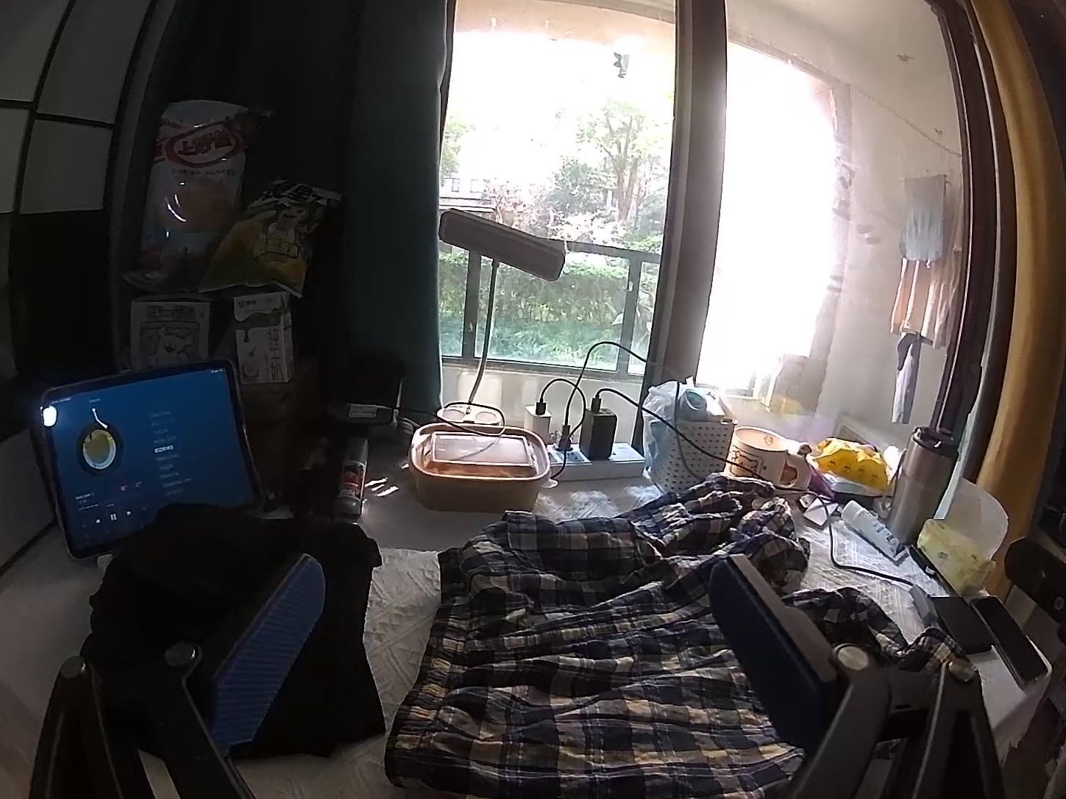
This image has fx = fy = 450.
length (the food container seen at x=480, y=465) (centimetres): 16.9
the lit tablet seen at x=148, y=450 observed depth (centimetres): 35.9
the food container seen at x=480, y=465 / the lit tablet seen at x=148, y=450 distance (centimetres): 38.8
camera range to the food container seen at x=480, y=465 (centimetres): 53.3
